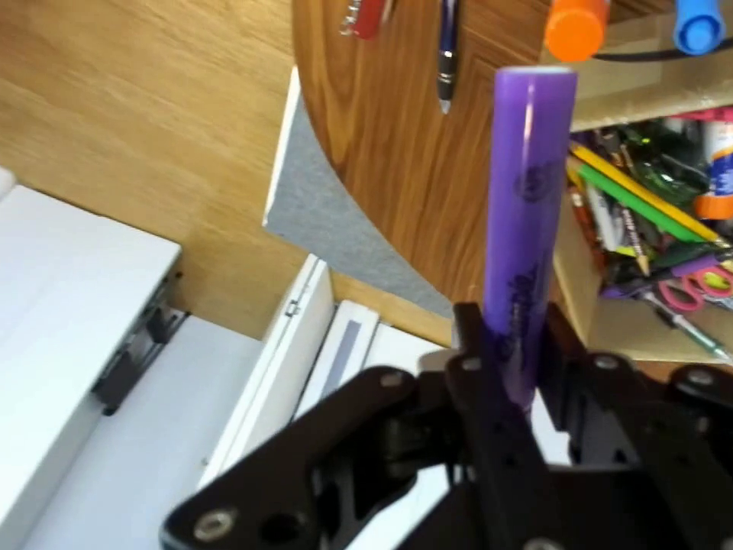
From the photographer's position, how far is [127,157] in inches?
84.05

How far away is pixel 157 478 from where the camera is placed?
2380 mm

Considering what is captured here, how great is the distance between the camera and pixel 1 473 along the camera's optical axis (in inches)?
74.35

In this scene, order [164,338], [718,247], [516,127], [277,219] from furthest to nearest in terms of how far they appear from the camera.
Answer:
[164,338] → [277,219] → [718,247] → [516,127]

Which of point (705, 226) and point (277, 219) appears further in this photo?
point (277, 219)

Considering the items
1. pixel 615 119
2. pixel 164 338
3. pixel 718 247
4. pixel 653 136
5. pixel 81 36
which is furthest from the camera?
pixel 164 338

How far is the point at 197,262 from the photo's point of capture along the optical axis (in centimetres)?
255.5

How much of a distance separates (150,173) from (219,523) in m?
2.261

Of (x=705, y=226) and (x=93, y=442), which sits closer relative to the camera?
(x=705, y=226)

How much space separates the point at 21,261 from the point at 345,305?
127.7cm

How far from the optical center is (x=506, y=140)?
0.121 m

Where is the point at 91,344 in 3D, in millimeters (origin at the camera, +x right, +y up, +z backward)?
(-1036, -265, -2201)

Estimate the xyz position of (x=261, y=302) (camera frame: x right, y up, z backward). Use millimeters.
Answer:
(-484, -130, -2647)

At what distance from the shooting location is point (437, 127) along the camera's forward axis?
454 millimetres

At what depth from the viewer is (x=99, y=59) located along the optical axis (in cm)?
179.8

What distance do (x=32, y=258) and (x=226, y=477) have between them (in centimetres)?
258.3

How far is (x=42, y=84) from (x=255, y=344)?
1425 millimetres

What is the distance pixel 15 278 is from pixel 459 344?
252.0cm

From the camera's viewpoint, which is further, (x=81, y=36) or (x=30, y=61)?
(x=30, y=61)

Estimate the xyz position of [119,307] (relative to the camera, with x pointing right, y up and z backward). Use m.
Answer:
(-0.982, -0.130, -2.318)

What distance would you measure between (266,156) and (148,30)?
1.581 feet

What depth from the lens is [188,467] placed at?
243.1cm

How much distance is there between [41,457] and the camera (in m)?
1.946
